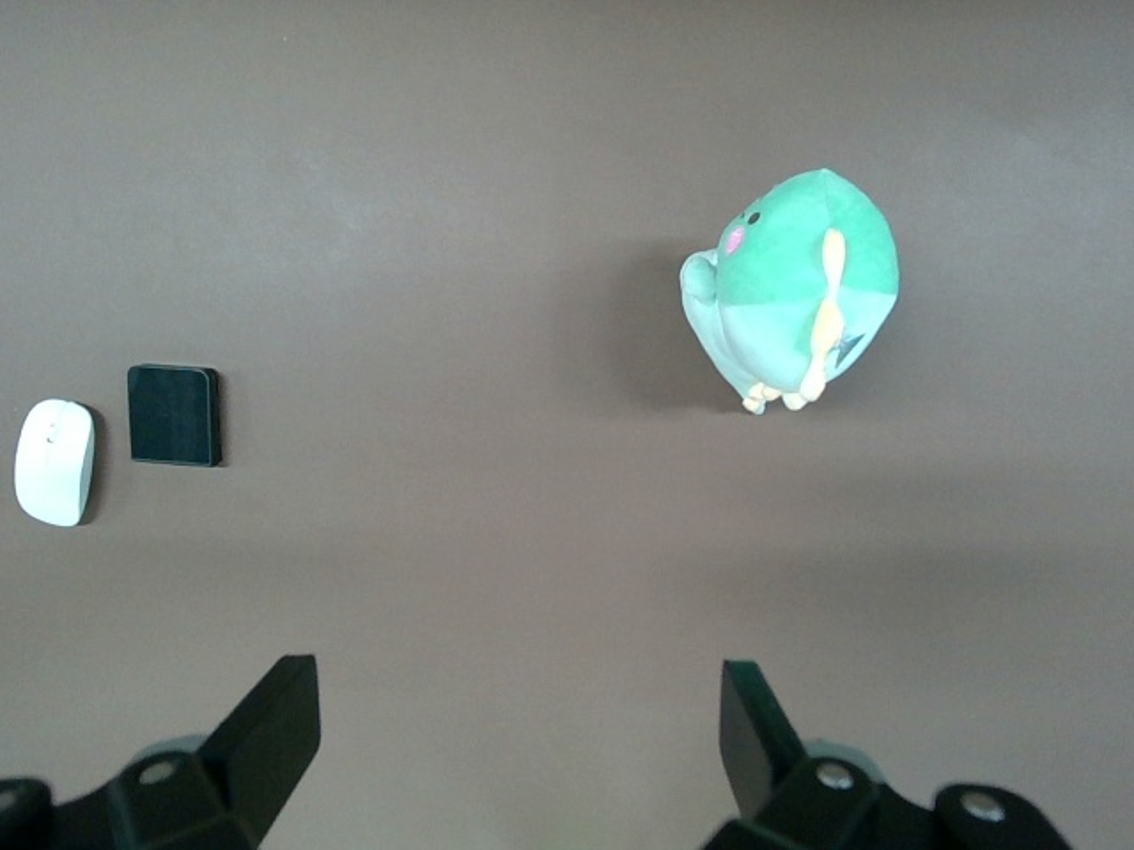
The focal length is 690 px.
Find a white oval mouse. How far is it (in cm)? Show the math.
Position in the image: (57, 438)
Endpoints: (46, 522), (61, 400)
Span in pixels = sqrt((61 - 46)^2 + (522 - 400)^2) = 123 px
Real span: about 11.1 cm
Depth = focal length * real span / span in pixels = 690 * 11.1 / 123 = 62.3 cm
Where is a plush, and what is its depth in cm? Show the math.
Position in the image: (792, 293)
Endpoints: (738, 217), (855, 362)
Span in pixels = sqrt((855 - 738)^2 + (362 - 217)^2) = 186 px
Real span: about 10.8 cm
Depth = focal length * real span / span in pixels = 690 * 10.8 / 186 = 40.1 cm
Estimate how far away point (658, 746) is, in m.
0.619
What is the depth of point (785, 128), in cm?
52.8
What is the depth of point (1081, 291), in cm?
53.5
